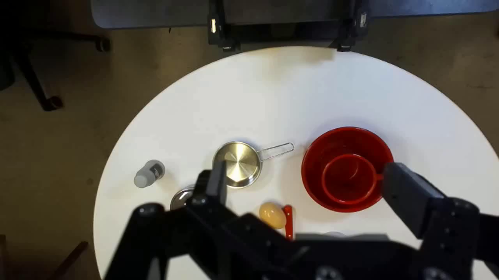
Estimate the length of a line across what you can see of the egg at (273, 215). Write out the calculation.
True size ~ 6.1 cm
Opposite edges: (260, 206), (285, 223)
Size in the image = sqrt((285 - 260)**2 + (223 - 206)**2) = 30 px
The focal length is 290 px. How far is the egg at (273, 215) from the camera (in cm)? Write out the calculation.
Depth = focal length * true size / size in the image = 290 * 6.1 / 30 = 59.0 cm
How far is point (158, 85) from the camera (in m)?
1.442
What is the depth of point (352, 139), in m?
0.534
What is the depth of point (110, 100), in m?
1.497
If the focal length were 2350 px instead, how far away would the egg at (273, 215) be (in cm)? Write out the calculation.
Depth = focal length * true size / size in the image = 2350 * 6.1 / 30 = 477.8 cm
